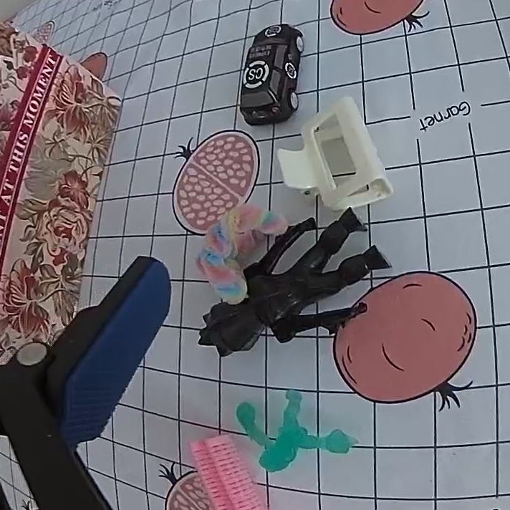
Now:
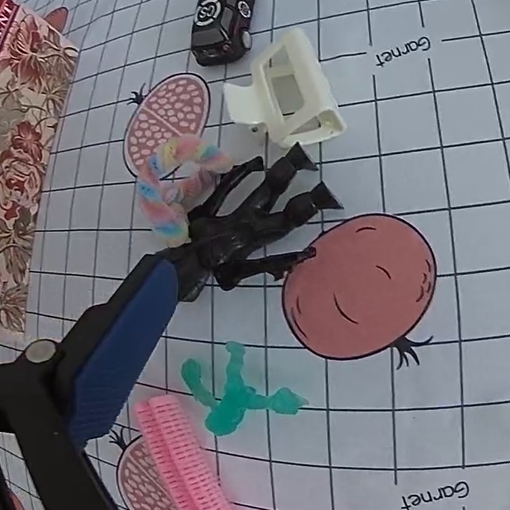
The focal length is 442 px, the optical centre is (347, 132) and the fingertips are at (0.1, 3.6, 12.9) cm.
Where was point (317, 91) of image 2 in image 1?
[368, 159]
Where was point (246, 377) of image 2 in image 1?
[301, 420]
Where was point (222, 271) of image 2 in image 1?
[279, 325]
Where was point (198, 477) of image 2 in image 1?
[250, 509]
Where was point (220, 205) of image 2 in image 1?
[275, 263]
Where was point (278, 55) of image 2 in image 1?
[328, 121]
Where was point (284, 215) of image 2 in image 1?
[337, 274]
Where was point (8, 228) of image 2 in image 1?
[56, 274]
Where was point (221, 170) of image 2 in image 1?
[278, 232]
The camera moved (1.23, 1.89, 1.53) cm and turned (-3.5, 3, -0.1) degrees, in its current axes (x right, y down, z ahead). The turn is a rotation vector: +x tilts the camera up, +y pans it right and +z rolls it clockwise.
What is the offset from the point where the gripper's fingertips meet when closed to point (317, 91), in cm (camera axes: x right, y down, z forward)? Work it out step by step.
Same point in image 1: (368, 159)
Lens distortion: small
With the camera's turn undone = (368, 159) rotated by (3.5, -3, 0.1) degrees = (345, 132)
Disparity in y = 132 − 91 = 41 px
Pixels from centre = 132 − 132 = 0 px
Depth = (focal length × move down − pixels from centre × move ahead) / disparity = (442 × 1.89 − 0 × 1.53) / 41 = (835.38 − 0) / 41 = 835.38 / 41 = 20.4 cm
Right of the camera = (x − centre x) × depth / focal length = (317 − 347) × 20.4 / 442 = -1.4 cm
Down from the camera = (y − centre y) × depth / focal length = (91 − 132) × 20.4 / 442 = -1.9 cm
From the fingertips = (right, down, depth) − fingertips = (-1.4, -1.9, 20.4) − (0.1, 3.6, 12.9) = (-1.5, -5.5, 7.5) cm
Between the fingers? no
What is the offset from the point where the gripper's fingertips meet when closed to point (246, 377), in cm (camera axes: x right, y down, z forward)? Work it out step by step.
Same point in image 1: (301, 420)
Lens distortion: too large to triangulate
Depth by eye ≈ 18.3 cm
Right of the camera ≈ -4.8 cm
Down from the camera ≈ 11.6 cm
From the fingertips = (right, down, depth) − fingertips = (-4.8, 11.6, 18.3) − (0.1, 3.6, 12.9) = (-4.9, 8.0, 5.4) cm
Between the fingers? no
